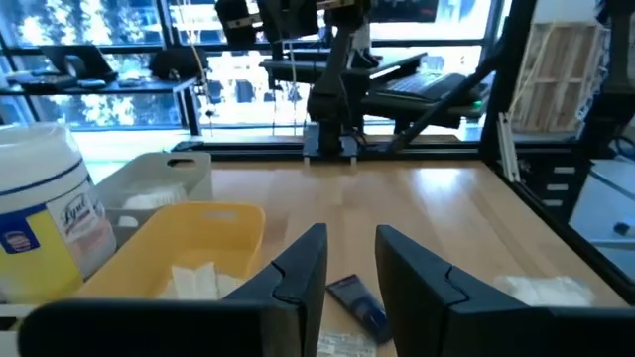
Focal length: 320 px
In this image, the point at column 485, row 26 is behind the point at column 130, row 260 by roughly 285 centimetres.
Relative to the camera, the point at column 86, row 130 sits at a depth of 340 centimetres.
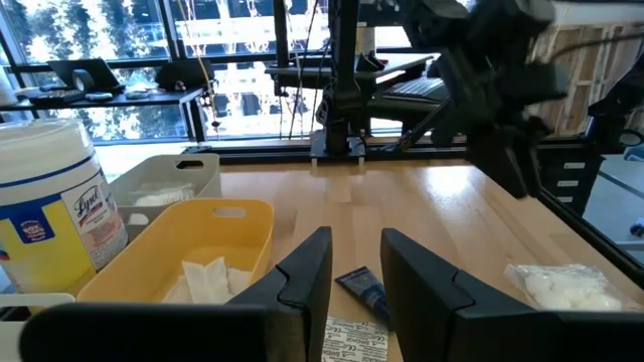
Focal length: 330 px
Relative to the camera, the point at column 133, row 202 sits at a depth of 52 centimetres.
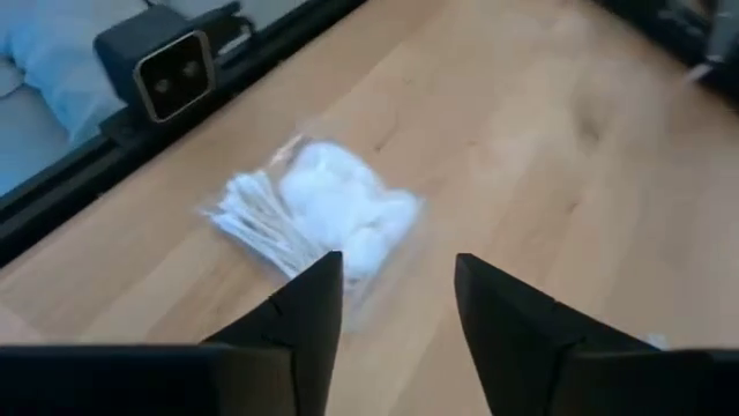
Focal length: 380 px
Relative to the camera, the point at column 696, row 297 sits at a depth of 27 centimetres.
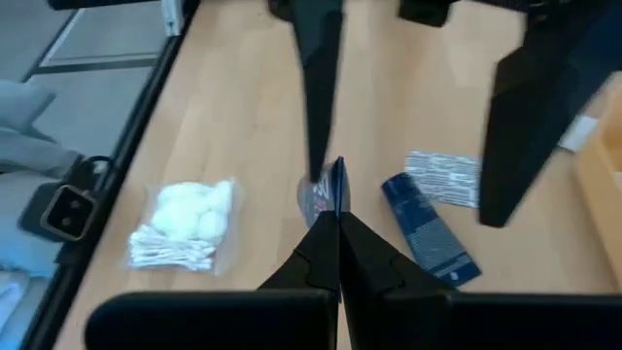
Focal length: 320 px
Relative to the camera, the point at column 240, row 21 sits at a depth of 49 centimetres.
